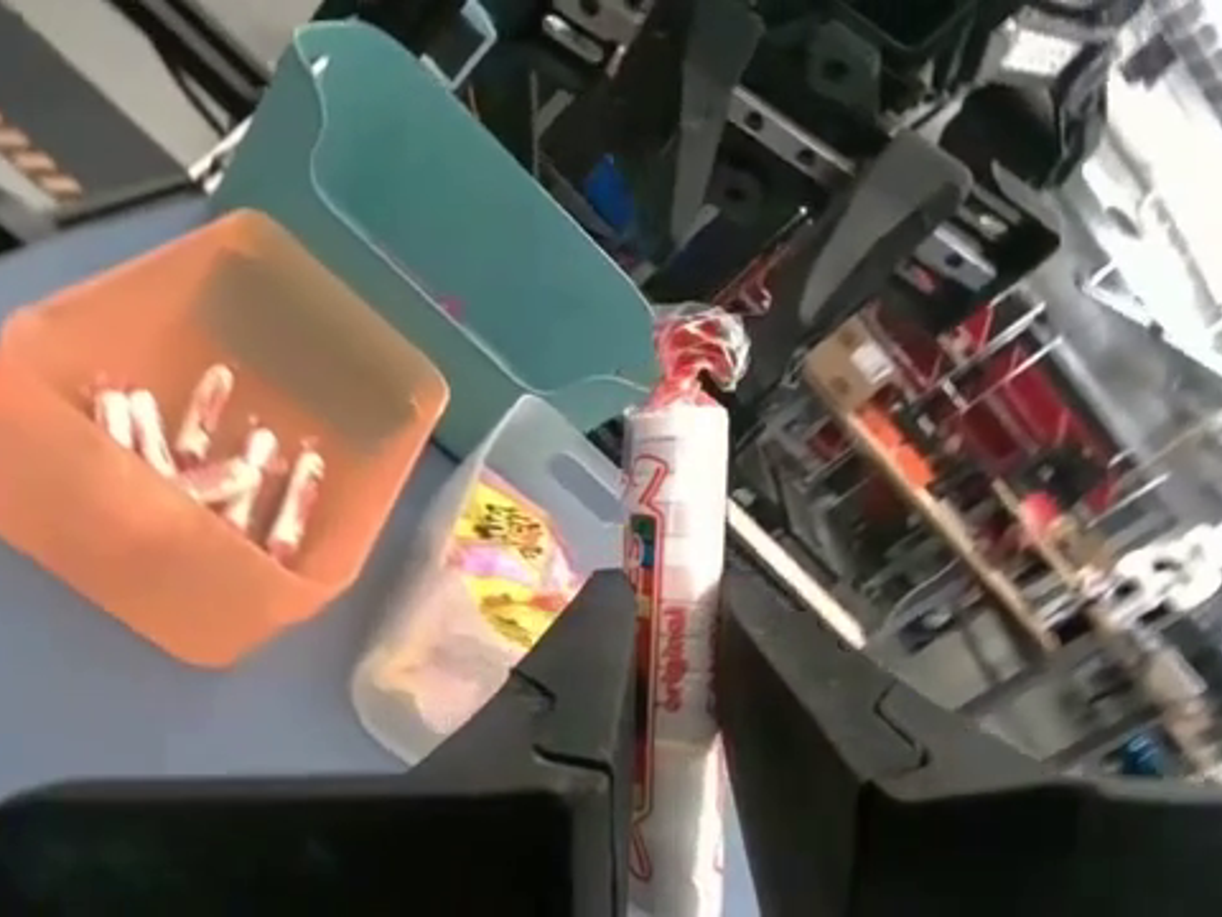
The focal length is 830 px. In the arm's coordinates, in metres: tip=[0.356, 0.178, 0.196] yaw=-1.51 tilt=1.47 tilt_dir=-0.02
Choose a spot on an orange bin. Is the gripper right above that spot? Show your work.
Orange bin: pixel (227, 301)
Going straight down, the gripper lands at: (678, 602)
Offset right in the image: about -0.108 m
Offset up in the image: about 0.289 m
Image right, in the arm's axes = (cos(yaw), sin(yaw)) = (cos(-1.51), sin(-1.51)) = (0.061, -0.998)
Image up, in the arm's axes = (-sin(yaw), cos(yaw)) = (0.998, 0.061)
Move = offset right * image right + offset up * image up = -0.108 * (0.061, -0.998) + 0.289 * (0.998, 0.061) = (0.282, 0.125) m
Target = tip + move = (0.356, 0.178) + (0.282, 0.125) = (0.638, 0.303) m
Length of the move = sqrt(0.282^2 + 0.125^2) = 0.308 m
Lined up (within 0.02 m)? 0.308 >= 0.02, so no
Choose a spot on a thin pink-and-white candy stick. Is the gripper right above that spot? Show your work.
Thin pink-and-white candy stick: pixel (283, 520)
Going straight down, the gripper lands at: (678, 602)
Offset right in the image: about -0.030 m
Offset up in the image: about 0.206 m
Image right, in the arm's axes = (cos(yaw), sin(yaw)) = (cos(-1.51), sin(-1.51)) = (0.061, -0.998)
Image up, in the arm's axes = (-sin(yaw), cos(yaw)) = (0.998, 0.061)
Move = offset right * image right + offset up * image up = -0.030 * (0.061, -0.998) + 0.206 * (0.998, 0.061) = (0.204, 0.043) m
Target = tip + move = (0.356, 0.178) + (0.204, 0.043) = (0.560, 0.221) m
Length of the move = sqrt(0.204^2 + 0.043^2) = 0.208 m
Lined up (within 0.02 m)? 0.208 >= 0.02, so no
